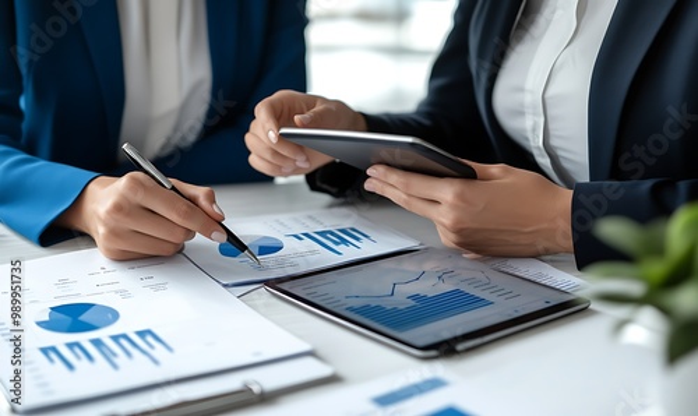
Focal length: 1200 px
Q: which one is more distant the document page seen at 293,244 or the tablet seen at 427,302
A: My answer is the document page.
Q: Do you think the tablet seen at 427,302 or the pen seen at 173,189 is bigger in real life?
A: In real life, the tablet.
